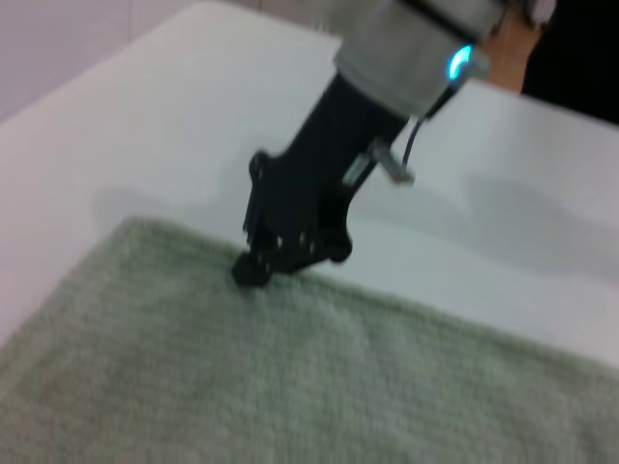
How far from the camera would you say pixel (436, 38) is? -> 10.5 inches
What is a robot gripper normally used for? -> Grasping and moving objects
closer one? pixel (615, 419) / pixel (172, 103) -> Pixel (615, 419)
Along the viewing direction, how far away is pixel (49, 280)? -> 13.9 inches
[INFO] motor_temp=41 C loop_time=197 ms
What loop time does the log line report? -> The log line reports a loop time of 197 ms.
What is the depth value of the towel at pixel (291, 388)? -> 12.7 inches
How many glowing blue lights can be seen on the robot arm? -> There is one glowing blue light.
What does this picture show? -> A grey and black robot arm reaches down to the edge of a greyish-green fabric on a white surface.
